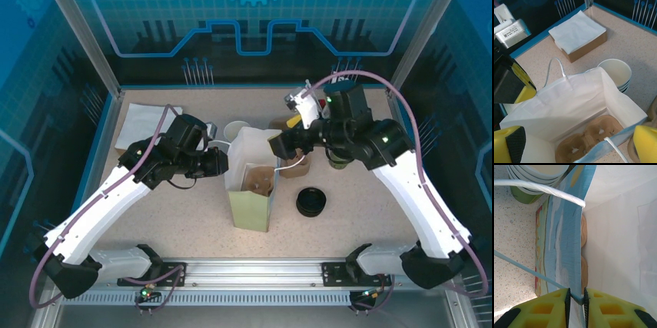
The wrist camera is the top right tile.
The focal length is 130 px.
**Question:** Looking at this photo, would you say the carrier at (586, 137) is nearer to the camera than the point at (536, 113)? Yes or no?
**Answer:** no

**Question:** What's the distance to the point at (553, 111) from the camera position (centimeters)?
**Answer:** 31.6 cm

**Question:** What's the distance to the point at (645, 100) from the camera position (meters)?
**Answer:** 0.450 m

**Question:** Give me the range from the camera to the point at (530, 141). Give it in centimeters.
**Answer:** 29.8 cm

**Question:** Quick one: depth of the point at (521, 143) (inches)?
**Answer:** 3.4 in

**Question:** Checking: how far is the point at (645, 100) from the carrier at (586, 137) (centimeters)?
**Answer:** 24.0 cm

